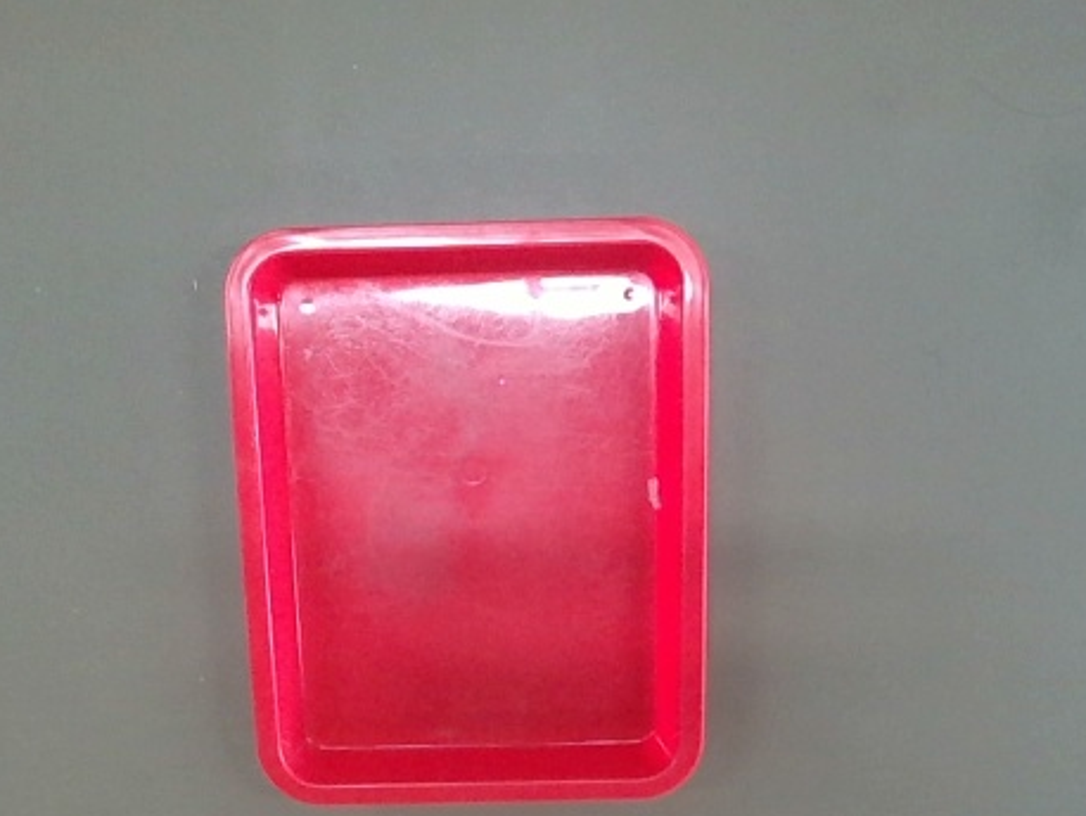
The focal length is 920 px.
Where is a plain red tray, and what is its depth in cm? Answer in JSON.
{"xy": [463, 506], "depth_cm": 55.1}
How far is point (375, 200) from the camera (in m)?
0.53
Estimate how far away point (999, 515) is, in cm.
54.6
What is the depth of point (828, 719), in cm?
56.9
